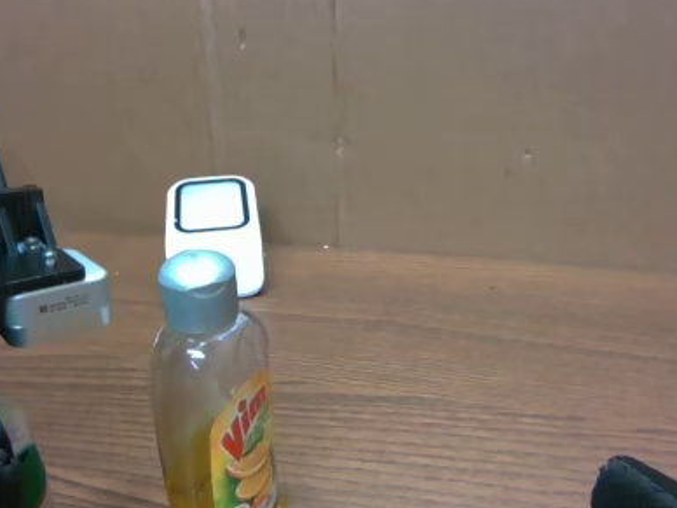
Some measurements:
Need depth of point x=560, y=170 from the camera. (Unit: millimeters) 569 millimeters
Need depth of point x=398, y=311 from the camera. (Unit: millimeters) 519 millimeters
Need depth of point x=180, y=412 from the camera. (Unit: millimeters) 234 millimeters
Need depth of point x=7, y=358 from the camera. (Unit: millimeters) 456 millimeters
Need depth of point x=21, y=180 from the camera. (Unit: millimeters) 737 millimeters
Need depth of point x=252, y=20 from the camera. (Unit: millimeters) 584 millimeters
